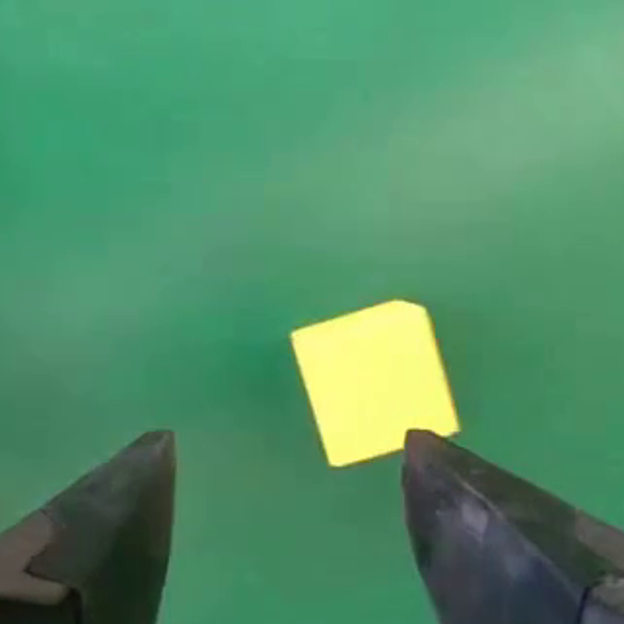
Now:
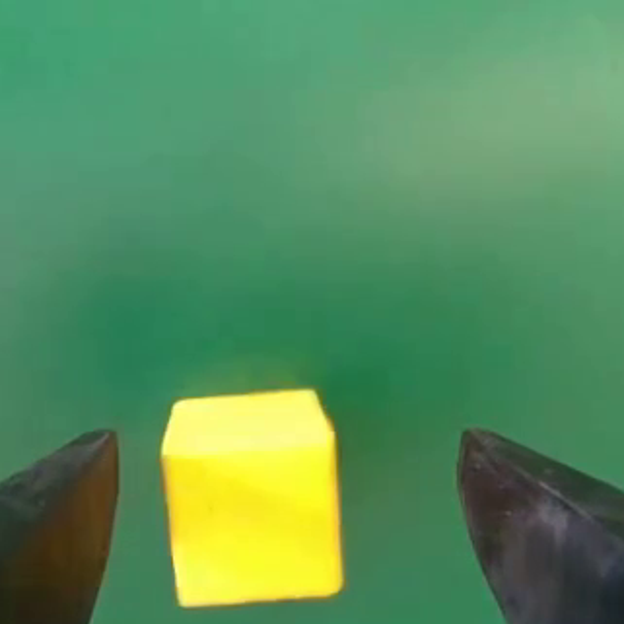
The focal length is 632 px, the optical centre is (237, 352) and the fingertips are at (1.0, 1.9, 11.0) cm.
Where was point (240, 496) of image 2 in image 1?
[360, 373]
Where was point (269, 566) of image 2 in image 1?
[394, 425]
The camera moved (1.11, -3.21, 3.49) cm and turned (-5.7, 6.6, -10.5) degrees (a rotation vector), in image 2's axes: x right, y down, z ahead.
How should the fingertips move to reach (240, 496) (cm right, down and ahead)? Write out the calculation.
Same point in image 1: (360, 373)
Lens distortion: small
Corrected for the turn = (360, 373) rotated by (5.7, -6.6, 10.5) degrees = (286, 326)
Parallax in y = 326 - 496 = -170 px
Pixels from centre = 326 - 352 = -26 px
Depth = (focal length * move down - pixels from centre * move ahead) / parallax = (632 * (-3.21) - (-26) * 3.49) / (-170) = (-2028.72 - (-90.74)) / (-170) = -1937.98 / (-170) = 11.4 cm
Right of the camera = (x - centre x) * depth / focal length = (240 - 237) * 11.4 / 632 = 0.1 cm
Down from the camera = (y - centre y) * depth / focal length = (496 - 352) * 11.4 / 632 = 2.6 cm
From the fingertips = (right, down, depth) - fingertips = (0.1, 2.6, 11.4) - (1.0, 1.9, 11.0) = (-0.9, 0.7, 0.4) cm
Is that point where the fingertips would close? yes
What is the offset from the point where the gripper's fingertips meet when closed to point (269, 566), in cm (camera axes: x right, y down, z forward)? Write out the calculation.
Same point in image 1: (394, 425)
Lens distortion: small
Corrected for the turn = (394, 425) rotated by (5.7, -6.6, 10.5) degrees = (308, 381)
Parallax in y = 381 - 566 = -185 px
Pixels from centre = 381 - 352 = 29 px
Depth = (focal length * move down - pixels from centre * move ahead) / parallax = (632 * (-3.21) - 29 * 3.49) / (-185) = (-2028.72 - 101.21) / (-185) = -2129.93 / (-185) = 11.5 cm
Right of the camera = (x - centre x) * depth / focal length = (269 - 237) * 11.5 / 632 = 0.6 cm
Down from the camera = (y - centre y) * depth / focal length = (566 - 352) * 11.5 / 632 = 3.9 cm
From the fingertips = (right, down, depth) - fingertips = (0.6, 3.9, 11.5) - (1.0, 1.9, 11.0) = (-0.4, 2.0, 0.5) cm
Is that point where the fingertips would close? no
